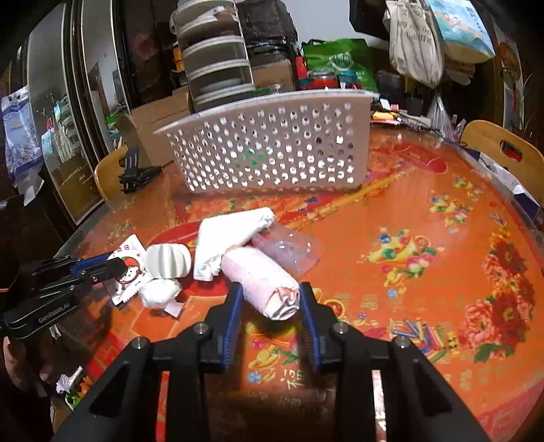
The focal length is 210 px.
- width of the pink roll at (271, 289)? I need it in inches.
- Maybe 1.2 in.
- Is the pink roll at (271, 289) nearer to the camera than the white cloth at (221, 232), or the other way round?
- Closer: the pink roll
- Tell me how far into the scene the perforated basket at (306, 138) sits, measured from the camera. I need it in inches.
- Roughly 8.2 in from the viewpoint.
